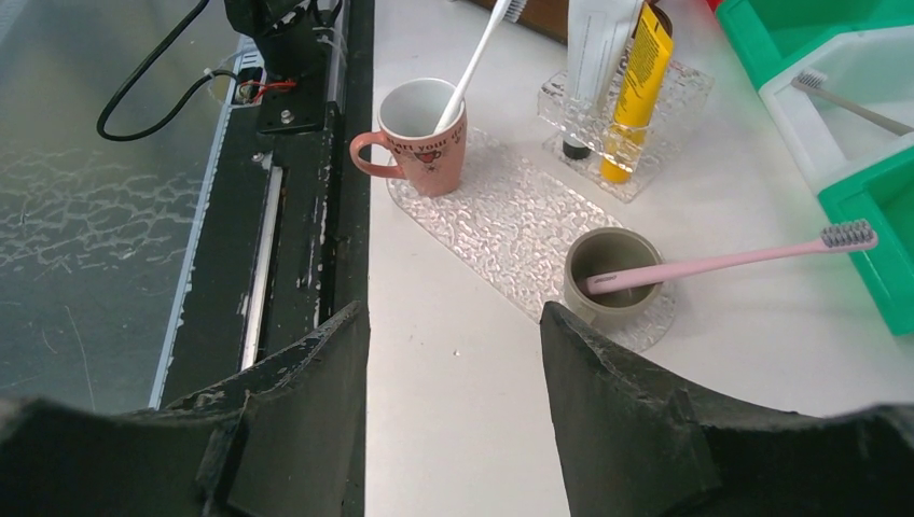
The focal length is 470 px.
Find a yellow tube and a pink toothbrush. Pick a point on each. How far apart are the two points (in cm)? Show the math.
Yellow tube: pixel (649, 59), depth ≈ 30.9 cm
Pink toothbrush: pixel (845, 237), depth ≈ 22.9 cm
Difference across the image ≈ 13.9 cm
Depth difference = 30.9 - 22.9 = 8.0 cm
Distance = sqrt(difference across the image^2 + depth difference^2) = sqrt(13.9^2 + 8.0^2) = 16.0 cm
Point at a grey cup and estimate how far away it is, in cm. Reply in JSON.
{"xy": [607, 250], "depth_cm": 34.3}
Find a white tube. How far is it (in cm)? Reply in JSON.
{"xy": [589, 61], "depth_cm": 34.4}
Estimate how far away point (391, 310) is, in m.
0.380
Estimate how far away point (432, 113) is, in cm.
38.8
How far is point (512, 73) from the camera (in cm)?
50.3
